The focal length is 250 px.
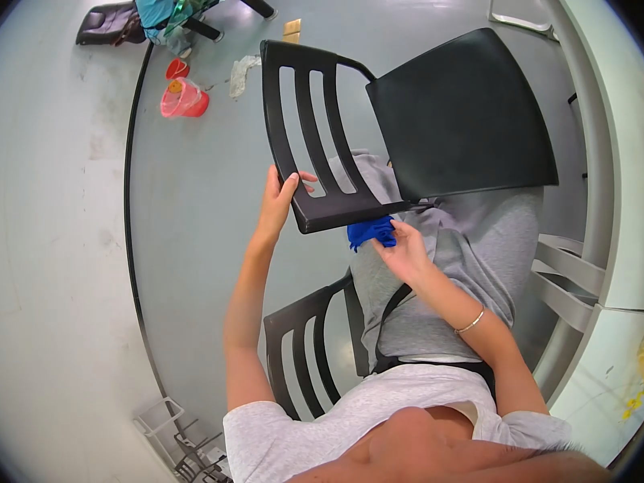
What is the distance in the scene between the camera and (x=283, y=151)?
0.399m

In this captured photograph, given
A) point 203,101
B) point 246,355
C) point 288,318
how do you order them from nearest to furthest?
1. point 246,355
2. point 288,318
3. point 203,101

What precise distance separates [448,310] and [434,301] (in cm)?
3.0

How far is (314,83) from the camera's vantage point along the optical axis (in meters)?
0.427

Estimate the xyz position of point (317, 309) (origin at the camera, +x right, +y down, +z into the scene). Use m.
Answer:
(-0.010, 0.143, 0.507)

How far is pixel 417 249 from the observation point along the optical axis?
0.393m

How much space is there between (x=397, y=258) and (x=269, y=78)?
39.4 centimetres

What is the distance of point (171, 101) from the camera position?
1161mm

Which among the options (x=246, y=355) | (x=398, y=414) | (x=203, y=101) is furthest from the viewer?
(x=203, y=101)

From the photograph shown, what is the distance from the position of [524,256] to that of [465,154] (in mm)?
259

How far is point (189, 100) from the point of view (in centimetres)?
113.7

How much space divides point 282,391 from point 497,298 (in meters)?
0.481

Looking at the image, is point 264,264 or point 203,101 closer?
point 264,264

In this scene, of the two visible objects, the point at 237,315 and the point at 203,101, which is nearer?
the point at 237,315

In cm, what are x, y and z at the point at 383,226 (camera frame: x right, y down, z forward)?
(10.9, -2.6, 42.8)

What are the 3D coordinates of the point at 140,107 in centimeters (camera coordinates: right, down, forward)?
(-167.3, -126.9, 159.8)

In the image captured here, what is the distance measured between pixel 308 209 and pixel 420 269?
0.203 meters

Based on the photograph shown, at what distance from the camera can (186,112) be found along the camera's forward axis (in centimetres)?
131.5

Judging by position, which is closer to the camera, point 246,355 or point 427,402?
point 427,402

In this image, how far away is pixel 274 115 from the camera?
15.51 inches

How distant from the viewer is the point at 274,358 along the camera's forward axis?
1.401 ft

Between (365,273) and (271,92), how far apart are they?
412 millimetres

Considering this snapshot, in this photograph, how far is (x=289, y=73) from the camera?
15.28 inches
